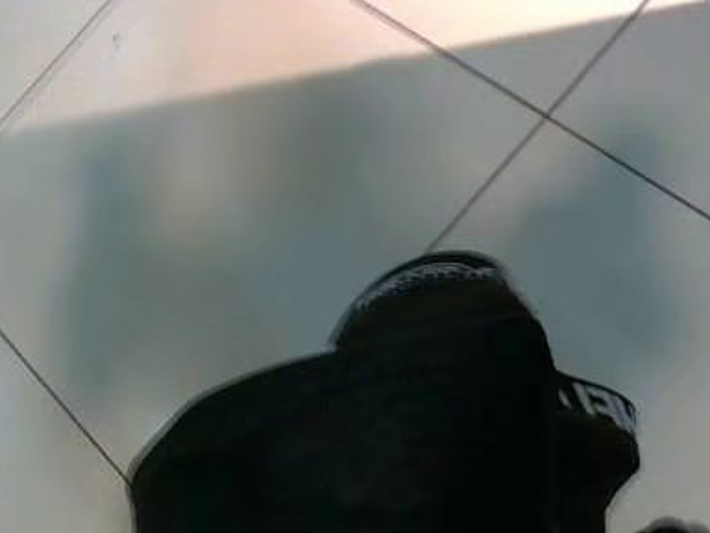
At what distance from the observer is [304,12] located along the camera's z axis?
3.099 ft

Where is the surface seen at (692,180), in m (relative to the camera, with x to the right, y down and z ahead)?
(0.322, -0.081, 0.722)

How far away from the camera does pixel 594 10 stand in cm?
82.4

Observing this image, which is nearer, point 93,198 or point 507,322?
point 507,322

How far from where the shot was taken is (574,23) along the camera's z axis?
826 mm

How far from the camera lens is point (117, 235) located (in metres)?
0.91

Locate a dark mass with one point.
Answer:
(389, 513)

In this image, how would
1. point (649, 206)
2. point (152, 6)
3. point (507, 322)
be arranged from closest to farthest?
1. point (507, 322)
2. point (649, 206)
3. point (152, 6)

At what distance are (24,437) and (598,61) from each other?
0.76 meters

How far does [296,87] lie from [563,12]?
12.28 inches

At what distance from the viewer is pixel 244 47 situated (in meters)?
0.95

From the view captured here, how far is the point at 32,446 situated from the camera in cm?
83.6

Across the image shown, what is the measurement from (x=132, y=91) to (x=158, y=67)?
45 millimetres

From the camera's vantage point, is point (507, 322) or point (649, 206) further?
point (649, 206)

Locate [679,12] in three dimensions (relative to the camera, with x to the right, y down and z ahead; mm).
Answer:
(336, -262, 794)

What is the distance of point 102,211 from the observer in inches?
36.38

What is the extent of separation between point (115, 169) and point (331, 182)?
287mm

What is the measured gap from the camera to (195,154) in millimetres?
917
